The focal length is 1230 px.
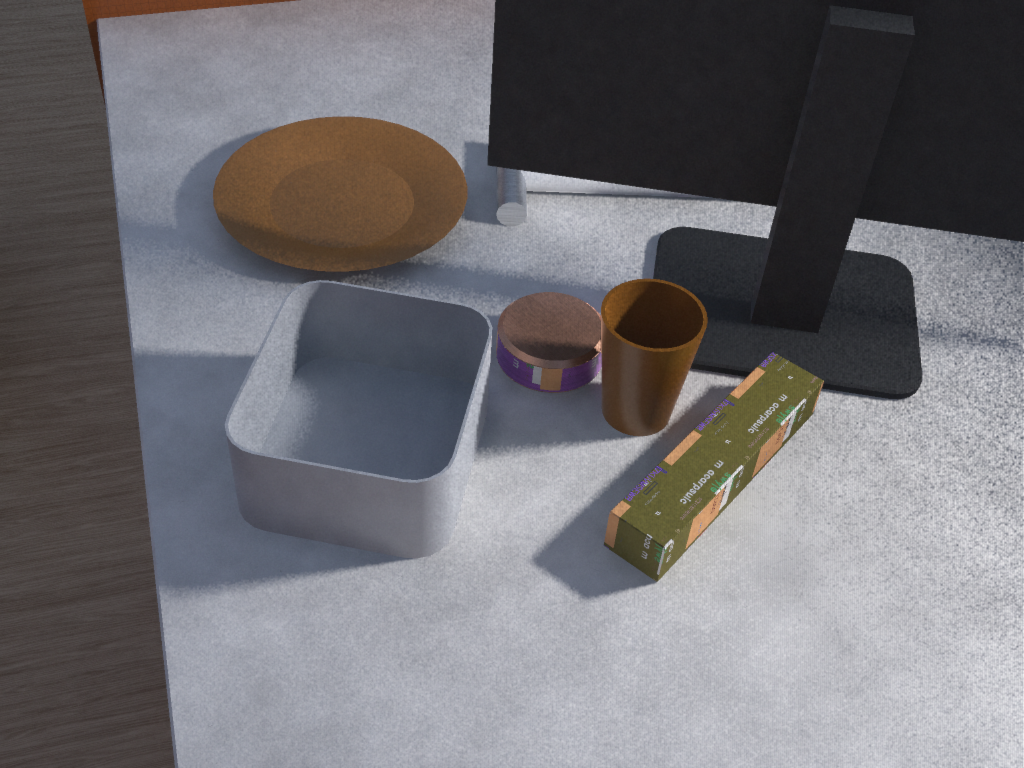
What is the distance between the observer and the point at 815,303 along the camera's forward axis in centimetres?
97.6

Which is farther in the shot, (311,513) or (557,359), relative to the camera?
(557,359)

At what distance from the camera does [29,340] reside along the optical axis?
2230 millimetres

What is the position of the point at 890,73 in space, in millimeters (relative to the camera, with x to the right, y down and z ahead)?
(254, -208, 825)

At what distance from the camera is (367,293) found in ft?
2.959

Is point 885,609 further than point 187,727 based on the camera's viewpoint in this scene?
Yes

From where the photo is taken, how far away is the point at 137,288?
1.005 m

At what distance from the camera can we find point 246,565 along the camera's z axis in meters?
0.823

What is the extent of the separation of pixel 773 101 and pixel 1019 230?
0.218 meters

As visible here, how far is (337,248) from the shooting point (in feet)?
3.430

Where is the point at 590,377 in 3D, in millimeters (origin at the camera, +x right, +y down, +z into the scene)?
(61, -5, 949)

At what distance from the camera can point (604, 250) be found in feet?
3.512

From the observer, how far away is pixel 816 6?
32.58 inches

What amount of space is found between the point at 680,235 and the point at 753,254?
6.5 cm

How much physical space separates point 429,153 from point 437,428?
327 millimetres

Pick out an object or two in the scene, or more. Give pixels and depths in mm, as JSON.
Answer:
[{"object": "can", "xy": [549, 342], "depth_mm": 937}, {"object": "box", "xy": [711, 466], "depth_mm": 854}]

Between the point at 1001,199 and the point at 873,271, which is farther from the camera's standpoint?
the point at 873,271

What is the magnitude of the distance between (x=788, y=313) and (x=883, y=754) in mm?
368
